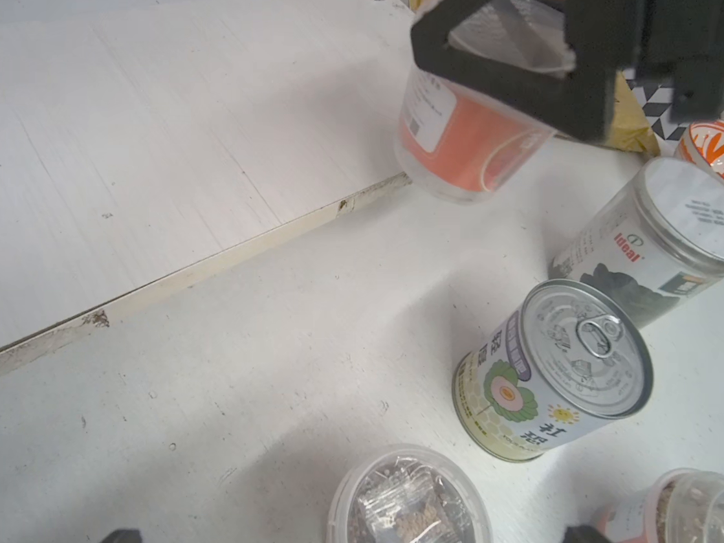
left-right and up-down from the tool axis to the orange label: Right by 0.06 meters and up by 0.06 meters.
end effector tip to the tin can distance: 0.16 meters.
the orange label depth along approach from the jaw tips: 0.15 meters.
